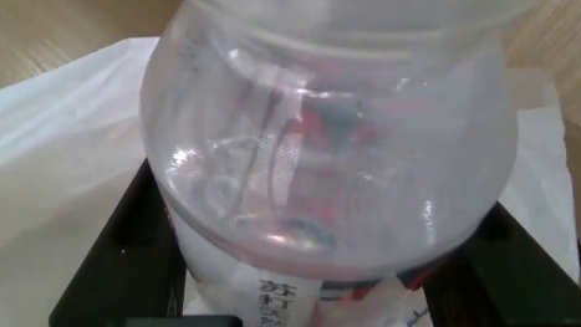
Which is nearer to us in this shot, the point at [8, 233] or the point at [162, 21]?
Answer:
It's the point at [8, 233].
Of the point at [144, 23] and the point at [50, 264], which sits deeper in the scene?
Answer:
Looks like the point at [144, 23].
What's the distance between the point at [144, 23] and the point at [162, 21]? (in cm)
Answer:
Straight line: 1.4 centimeters.
